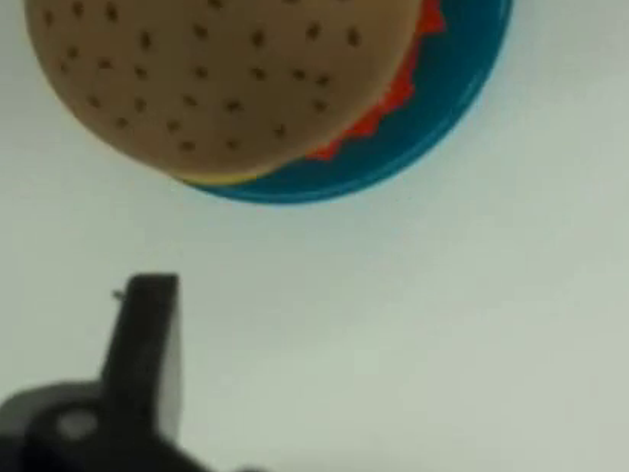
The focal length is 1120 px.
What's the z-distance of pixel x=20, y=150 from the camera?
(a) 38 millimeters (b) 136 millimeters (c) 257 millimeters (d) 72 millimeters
(c) 257 millimeters

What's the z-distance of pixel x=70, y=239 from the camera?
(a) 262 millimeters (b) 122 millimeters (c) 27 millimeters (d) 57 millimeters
(a) 262 millimeters

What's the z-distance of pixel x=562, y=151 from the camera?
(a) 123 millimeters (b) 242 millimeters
(b) 242 millimeters

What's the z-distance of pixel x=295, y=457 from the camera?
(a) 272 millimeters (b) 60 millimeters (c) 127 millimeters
(a) 272 millimeters

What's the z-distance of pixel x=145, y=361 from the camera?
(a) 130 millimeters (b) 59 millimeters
(a) 130 millimeters

